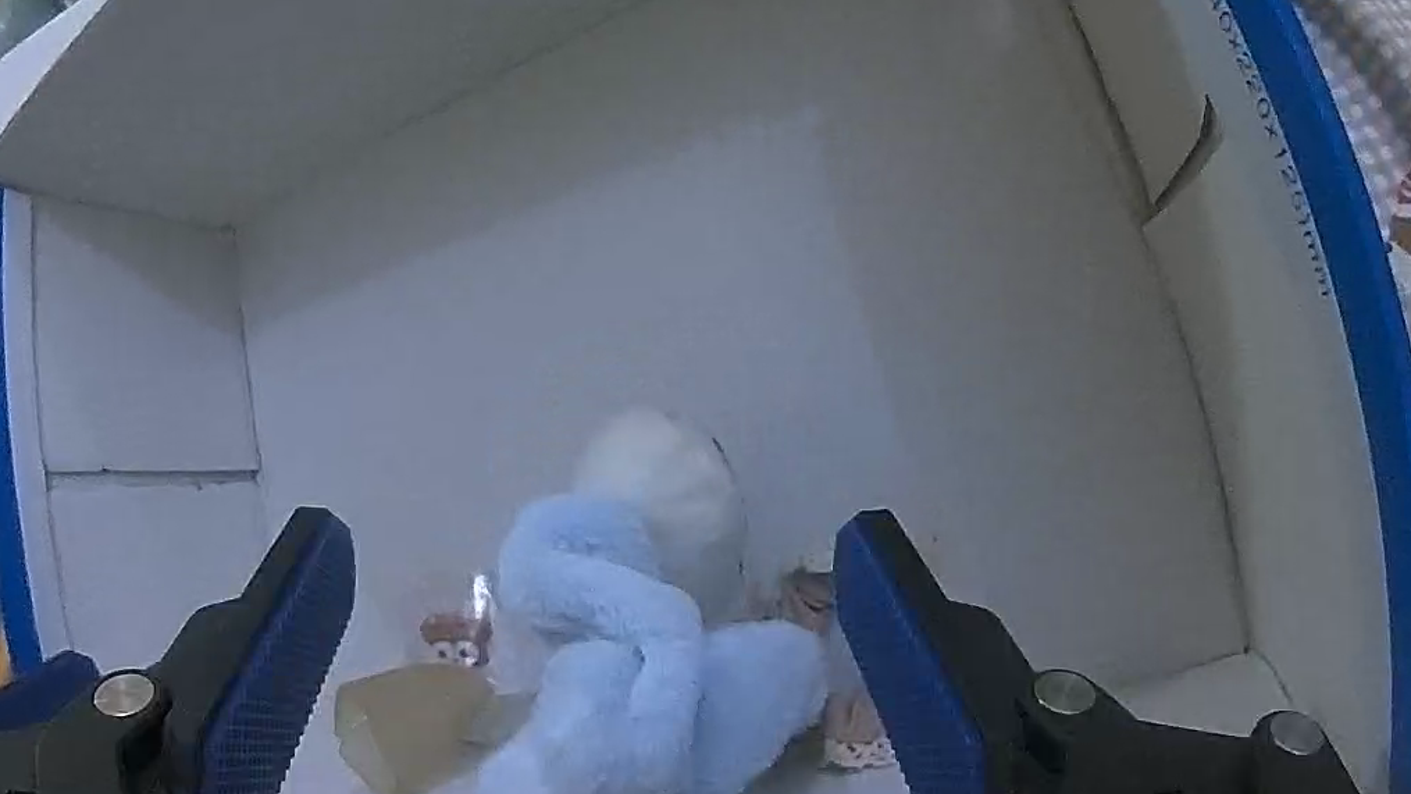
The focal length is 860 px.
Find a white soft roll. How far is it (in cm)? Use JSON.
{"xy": [648, 460], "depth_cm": 17.7}
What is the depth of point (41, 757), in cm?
6.1
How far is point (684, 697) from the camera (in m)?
0.12
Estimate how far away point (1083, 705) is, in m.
0.07
